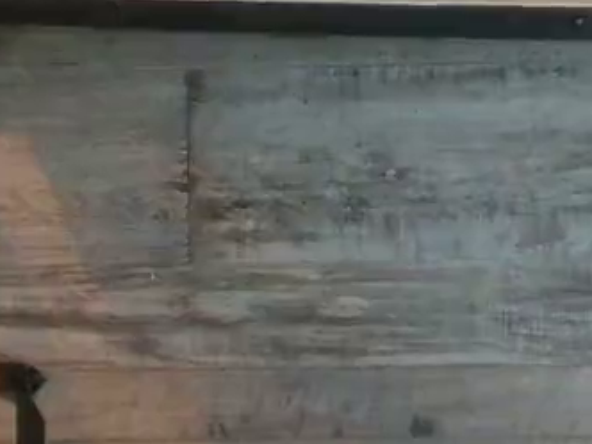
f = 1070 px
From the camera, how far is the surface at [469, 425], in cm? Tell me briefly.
71.2 centimetres or so.
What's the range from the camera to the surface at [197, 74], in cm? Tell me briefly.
Approximately 73.5 centimetres.
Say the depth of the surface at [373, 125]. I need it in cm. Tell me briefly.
Estimated at 73.3 centimetres.
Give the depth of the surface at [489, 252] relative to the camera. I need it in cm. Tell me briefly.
About 72.4 centimetres.
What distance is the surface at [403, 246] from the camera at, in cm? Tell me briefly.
Maybe 72.3 centimetres.
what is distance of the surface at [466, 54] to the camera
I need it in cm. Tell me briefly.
74.1 centimetres.
